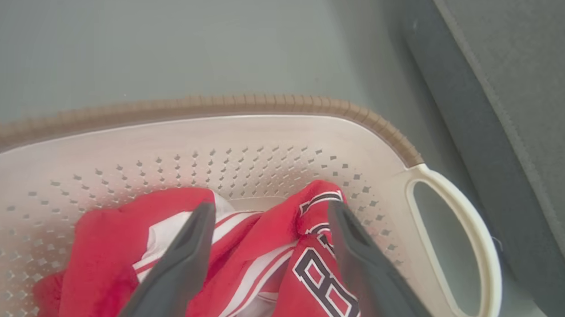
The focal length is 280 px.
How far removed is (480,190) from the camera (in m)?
0.353

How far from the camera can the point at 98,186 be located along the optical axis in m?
0.187

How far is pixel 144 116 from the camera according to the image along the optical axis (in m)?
0.152

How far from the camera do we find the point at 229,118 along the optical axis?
0.584ft

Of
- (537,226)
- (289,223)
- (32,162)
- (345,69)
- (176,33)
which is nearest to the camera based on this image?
(32,162)

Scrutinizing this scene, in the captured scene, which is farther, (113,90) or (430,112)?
(430,112)

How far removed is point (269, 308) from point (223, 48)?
0.329m

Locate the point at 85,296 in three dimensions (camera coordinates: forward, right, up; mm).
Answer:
(163, -126, -87)

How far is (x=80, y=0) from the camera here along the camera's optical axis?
1.134 feet

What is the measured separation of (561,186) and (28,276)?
0.455 m

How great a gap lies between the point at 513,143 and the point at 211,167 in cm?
31.4

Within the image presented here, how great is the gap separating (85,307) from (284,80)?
34.0cm

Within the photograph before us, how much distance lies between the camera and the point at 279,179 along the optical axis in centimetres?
27.0

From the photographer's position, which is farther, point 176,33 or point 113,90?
point 176,33

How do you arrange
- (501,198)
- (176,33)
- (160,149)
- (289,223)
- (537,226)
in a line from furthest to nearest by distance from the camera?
(176,33) > (501,198) > (537,226) > (289,223) > (160,149)

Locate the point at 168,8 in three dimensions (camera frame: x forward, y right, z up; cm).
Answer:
(38.5, -15.1, 20.1)

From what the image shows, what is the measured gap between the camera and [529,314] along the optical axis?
377 millimetres

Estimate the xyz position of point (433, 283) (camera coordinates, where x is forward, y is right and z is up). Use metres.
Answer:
(0.189, 0.108, -0.089)

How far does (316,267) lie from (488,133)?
0.877 ft

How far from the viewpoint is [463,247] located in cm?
38.6

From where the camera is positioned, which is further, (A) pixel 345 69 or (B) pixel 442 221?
(A) pixel 345 69

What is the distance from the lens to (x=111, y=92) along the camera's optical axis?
314 mm

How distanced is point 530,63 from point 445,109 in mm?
116
